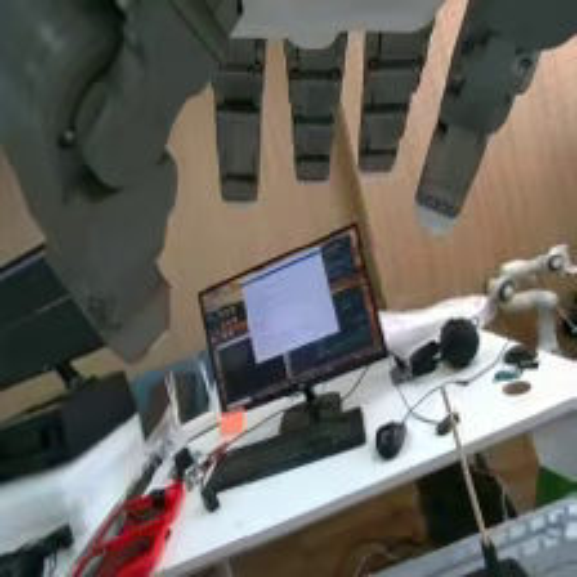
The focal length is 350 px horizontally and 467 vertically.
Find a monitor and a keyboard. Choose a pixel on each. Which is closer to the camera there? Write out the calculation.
Monitor: at (302, 320), depth ≈ 109.2 cm
Keyboard: at (346, 431), depth ≈ 90.9 cm
Compare the depths: 90.9 < 109.2
Answer: keyboard
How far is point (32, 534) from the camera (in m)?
0.99
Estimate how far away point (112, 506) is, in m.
1.08
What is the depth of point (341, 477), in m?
0.77
